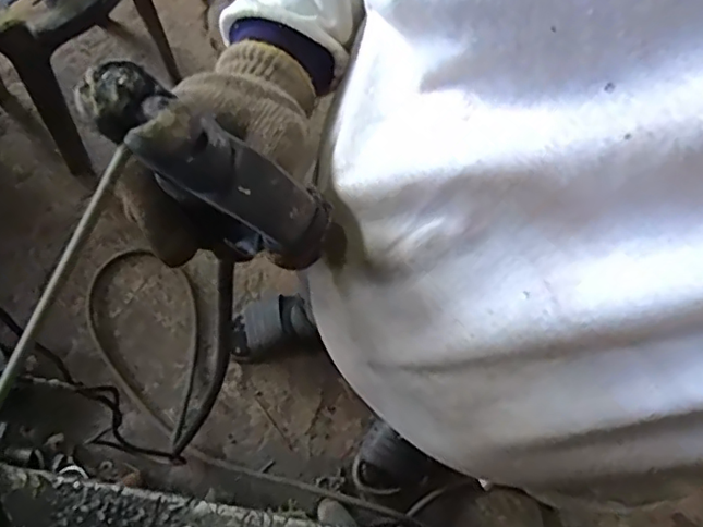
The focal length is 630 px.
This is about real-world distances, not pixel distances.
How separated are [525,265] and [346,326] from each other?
0.399 ft

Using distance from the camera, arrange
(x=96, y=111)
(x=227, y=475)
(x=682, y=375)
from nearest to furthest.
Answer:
(x=96, y=111) < (x=682, y=375) < (x=227, y=475)

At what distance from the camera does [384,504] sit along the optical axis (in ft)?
3.931

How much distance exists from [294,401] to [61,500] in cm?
91.9

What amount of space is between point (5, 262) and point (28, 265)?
4.6cm

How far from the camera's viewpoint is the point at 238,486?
3.915 ft

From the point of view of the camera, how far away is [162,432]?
1.183 m

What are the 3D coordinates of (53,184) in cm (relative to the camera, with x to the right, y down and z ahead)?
(-66.8, -17.5, 132.6)

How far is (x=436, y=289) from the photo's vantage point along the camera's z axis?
0.920 feet

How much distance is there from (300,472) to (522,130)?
3.560ft

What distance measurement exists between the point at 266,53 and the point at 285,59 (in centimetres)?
1.1

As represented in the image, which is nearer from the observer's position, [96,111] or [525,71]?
[96,111]

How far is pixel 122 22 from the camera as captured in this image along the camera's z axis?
137.2cm

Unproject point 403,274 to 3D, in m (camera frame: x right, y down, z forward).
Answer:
(0.021, 0.004, 0.291)

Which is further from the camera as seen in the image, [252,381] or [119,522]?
[252,381]

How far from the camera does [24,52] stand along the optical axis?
42.10 inches

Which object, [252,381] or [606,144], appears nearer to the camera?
[606,144]

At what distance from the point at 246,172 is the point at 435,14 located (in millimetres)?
91

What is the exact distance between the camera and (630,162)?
19.2cm

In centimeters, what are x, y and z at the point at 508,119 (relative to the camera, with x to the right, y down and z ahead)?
(5.6, -5.4, 24.1)

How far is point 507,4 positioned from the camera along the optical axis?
20.4 centimetres

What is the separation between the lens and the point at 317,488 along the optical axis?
1.200 m

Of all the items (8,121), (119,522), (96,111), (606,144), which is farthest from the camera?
(8,121)
